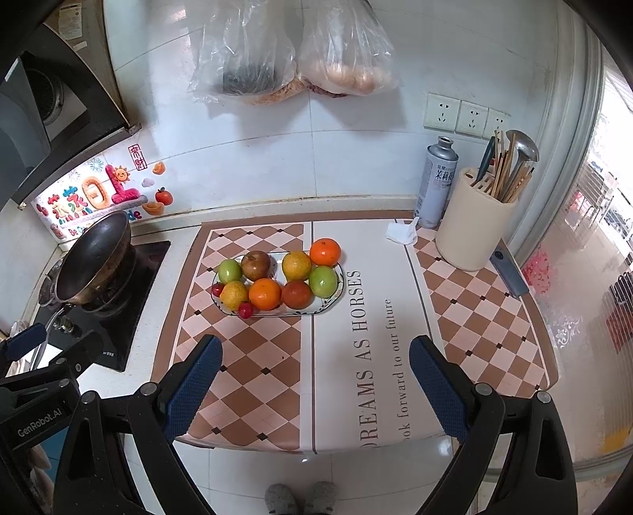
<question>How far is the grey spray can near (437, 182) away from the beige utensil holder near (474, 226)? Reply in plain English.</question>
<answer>Straight line: 145 mm.</answer>
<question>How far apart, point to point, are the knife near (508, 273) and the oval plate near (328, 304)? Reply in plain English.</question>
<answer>About 484 mm, straight-line.</answer>
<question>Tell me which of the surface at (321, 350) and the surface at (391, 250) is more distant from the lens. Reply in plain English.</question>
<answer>Looks like the surface at (391, 250).</answer>
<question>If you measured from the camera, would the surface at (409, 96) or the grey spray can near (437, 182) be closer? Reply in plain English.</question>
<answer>Looks like the surface at (409, 96).</answer>
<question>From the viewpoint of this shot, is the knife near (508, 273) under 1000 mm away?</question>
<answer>yes</answer>
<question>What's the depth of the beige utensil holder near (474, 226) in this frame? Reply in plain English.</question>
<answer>About 427 mm from the camera.</answer>
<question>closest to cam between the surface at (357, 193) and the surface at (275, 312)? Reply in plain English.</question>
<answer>the surface at (275, 312)</answer>
